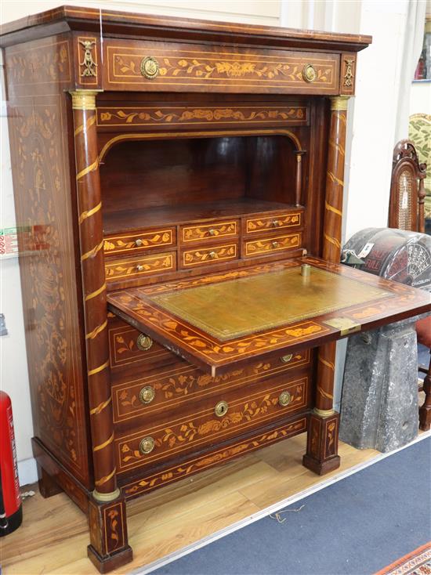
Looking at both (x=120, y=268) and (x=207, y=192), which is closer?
(x=120, y=268)

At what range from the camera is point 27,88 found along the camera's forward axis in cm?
205

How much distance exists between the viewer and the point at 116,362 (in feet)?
6.95

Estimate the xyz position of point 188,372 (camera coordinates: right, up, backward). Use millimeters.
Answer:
(-99, -313, -2303)

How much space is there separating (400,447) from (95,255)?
1822 millimetres

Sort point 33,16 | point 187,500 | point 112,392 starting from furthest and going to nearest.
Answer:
point 187,500 > point 112,392 > point 33,16

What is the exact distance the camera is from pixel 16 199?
2.31 metres

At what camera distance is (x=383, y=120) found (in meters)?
3.07

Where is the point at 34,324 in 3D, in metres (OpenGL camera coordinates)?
(-0.69, -0.14, -2.40)

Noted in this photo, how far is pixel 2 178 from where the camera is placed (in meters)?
2.33

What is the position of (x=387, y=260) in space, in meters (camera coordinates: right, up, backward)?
(0.78, 0.12, -2.84)

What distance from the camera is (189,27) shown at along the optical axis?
6.02 feet

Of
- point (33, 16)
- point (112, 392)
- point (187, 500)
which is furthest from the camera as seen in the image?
point (187, 500)

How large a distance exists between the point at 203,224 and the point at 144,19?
74cm

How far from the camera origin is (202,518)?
97.0 inches

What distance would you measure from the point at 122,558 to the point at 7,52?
5.93ft

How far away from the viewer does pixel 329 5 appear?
2.85 m

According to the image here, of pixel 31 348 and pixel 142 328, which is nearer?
pixel 142 328

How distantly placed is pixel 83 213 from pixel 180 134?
17.9 inches

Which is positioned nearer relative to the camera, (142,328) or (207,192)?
(142,328)

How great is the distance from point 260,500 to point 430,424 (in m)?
1.06

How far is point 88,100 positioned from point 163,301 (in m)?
0.65

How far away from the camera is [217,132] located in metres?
2.18
